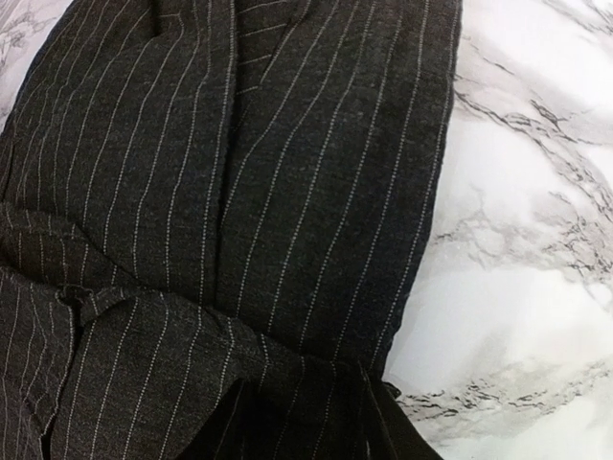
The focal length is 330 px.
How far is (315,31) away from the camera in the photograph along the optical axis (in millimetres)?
113

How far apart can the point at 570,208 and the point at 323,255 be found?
94 mm

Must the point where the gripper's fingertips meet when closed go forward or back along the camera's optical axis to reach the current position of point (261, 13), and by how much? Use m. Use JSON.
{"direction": "forward", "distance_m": 0.021}

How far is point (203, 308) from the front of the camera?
9.7 centimetres

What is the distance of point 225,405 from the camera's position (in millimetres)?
74

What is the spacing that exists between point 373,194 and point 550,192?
68mm

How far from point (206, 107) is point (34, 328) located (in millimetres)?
115

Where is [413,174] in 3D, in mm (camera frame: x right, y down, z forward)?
(37, -17, 101)

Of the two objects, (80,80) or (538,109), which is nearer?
(538,109)

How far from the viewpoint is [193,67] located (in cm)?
11.4

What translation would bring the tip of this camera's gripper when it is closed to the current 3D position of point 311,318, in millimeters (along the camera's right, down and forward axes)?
(3, -24, 4)

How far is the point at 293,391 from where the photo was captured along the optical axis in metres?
0.089

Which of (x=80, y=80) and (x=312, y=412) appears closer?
(x=312, y=412)

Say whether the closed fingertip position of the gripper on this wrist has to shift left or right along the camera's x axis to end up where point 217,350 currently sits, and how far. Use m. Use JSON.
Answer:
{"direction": "left", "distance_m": 0.025}

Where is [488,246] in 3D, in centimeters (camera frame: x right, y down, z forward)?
(6.3, 0.6, 9.7)

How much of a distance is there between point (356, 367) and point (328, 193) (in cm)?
5.4

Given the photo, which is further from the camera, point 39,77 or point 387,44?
point 39,77

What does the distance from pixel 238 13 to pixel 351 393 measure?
0.146m

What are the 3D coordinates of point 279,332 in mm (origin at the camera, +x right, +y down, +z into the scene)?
(-6, 32, 98)

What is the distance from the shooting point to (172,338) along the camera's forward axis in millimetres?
92

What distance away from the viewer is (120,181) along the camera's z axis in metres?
0.104

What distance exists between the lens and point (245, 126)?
4.31 inches

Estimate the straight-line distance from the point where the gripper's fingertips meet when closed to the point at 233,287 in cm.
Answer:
4.0

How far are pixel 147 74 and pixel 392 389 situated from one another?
14.1 cm

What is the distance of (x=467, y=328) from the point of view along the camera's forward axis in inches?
3.72
